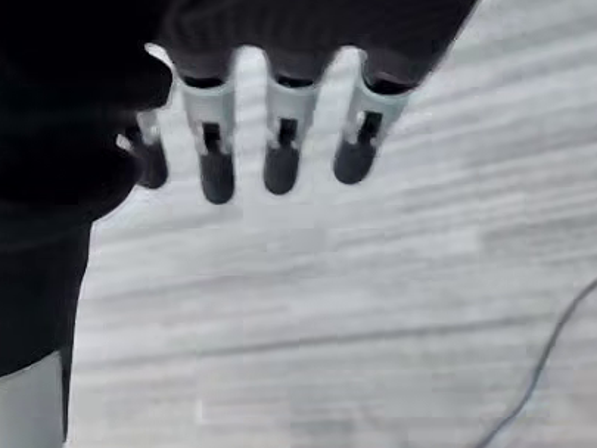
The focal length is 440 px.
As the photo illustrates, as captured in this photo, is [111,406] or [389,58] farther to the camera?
[111,406]

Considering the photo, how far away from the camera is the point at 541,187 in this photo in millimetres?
550

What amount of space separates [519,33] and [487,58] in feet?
0.173

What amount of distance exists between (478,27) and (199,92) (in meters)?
0.643

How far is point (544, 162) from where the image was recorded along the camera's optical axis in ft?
1.839

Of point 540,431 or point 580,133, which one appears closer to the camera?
point 540,431

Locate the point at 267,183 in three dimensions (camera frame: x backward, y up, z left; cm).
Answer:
(-18.3, 1.6, 1.3)

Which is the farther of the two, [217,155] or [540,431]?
[540,431]

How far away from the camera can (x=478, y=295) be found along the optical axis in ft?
1.717

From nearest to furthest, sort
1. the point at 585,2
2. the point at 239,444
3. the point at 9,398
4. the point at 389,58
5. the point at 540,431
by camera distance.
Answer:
the point at 389,58
the point at 9,398
the point at 540,431
the point at 239,444
the point at 585,2

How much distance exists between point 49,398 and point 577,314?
51.2 centimetres

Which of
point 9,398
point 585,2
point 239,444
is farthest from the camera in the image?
point 585,2

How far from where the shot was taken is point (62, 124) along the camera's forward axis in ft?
0.272

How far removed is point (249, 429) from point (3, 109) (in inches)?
21.49

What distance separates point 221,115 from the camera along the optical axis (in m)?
0.147

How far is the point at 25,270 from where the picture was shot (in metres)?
0.108

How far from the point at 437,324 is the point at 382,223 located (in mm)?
150

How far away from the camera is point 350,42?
3.61 inches

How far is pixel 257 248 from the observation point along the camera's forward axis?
649 millimetres

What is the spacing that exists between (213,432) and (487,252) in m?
0.412

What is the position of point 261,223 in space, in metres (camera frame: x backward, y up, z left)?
(-0.664, 0.000, 0.056)

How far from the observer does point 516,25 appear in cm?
65.3

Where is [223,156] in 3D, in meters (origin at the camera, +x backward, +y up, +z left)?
(-0.158, 0.023, 0.026)
